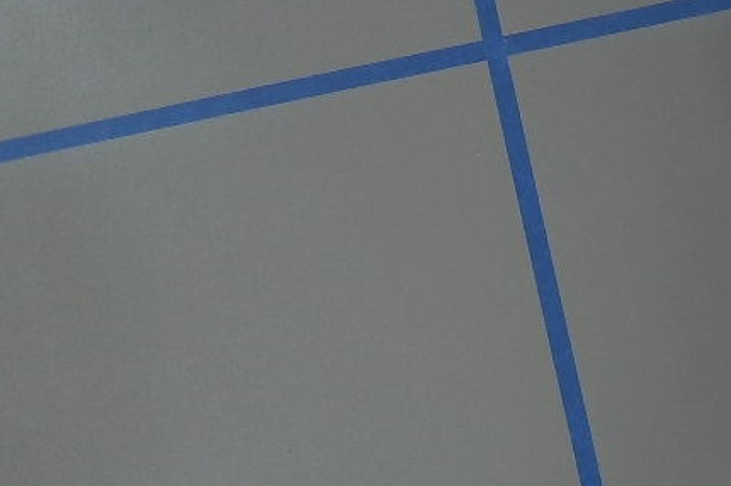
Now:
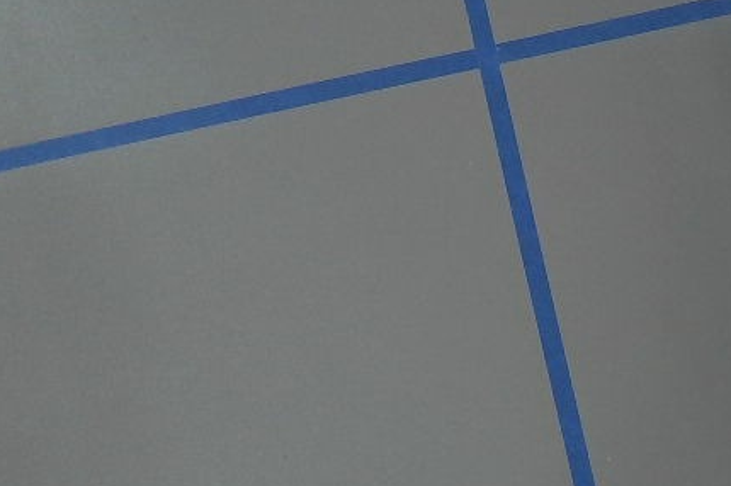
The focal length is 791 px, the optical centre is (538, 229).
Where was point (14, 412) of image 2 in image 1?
[16, 404]
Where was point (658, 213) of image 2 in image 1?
[667, 207]
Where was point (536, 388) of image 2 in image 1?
[542, 383]
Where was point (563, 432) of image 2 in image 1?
[570, 427]
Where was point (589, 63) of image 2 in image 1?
[597, 56]
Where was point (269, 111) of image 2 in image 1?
[275, 102]
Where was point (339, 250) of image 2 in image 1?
[344, 243]
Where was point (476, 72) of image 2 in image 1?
[484, 64]
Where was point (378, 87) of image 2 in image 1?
[384, 79]
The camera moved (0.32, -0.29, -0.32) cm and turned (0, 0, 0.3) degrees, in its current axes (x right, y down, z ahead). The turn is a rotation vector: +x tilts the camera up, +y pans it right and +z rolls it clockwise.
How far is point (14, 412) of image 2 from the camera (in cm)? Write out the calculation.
In image 1: (16, 404)
Lens distortion: small
Without the rotation = (16, 404) rotated by (0, 0, -0.3) degrees = (17, 407)
Parallax in y = 407 - 412 = -5 px, too small to triangulate
Depth ≈ 36.9 cm
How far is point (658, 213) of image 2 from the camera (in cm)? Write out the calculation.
In image 1: (667, 207)
Lens distortion: small
Without the rotation = (667, 207) rotated by (0, 0, -0.3) degrees = (667, 206)
Parallax in x = 667 - 658 = 9 px, too small to triangulate
Depth ≈ 38.4 cm
